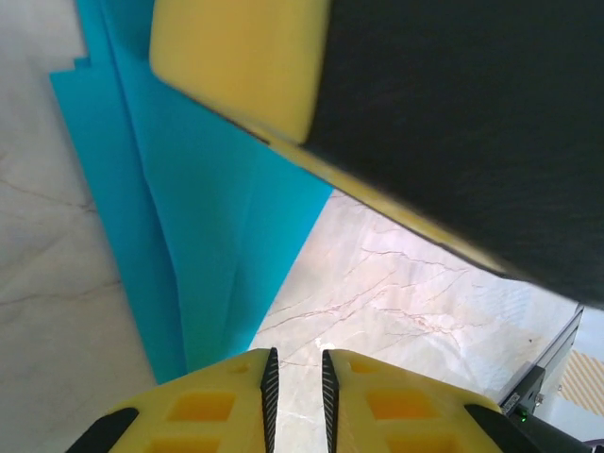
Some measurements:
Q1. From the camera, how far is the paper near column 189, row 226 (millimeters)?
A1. Maybe 82 millimeters.

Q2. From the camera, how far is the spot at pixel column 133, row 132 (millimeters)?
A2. Maybe 69 millimeters.

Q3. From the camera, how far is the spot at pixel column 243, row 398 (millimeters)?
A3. Maybe 66 millimeters.

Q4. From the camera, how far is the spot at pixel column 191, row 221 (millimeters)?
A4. Maybe 82 millimeters.

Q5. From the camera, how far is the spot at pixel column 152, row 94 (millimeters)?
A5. Maybe 69 millimeters.

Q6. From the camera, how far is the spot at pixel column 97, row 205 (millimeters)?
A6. Maybe 69 millimeters.

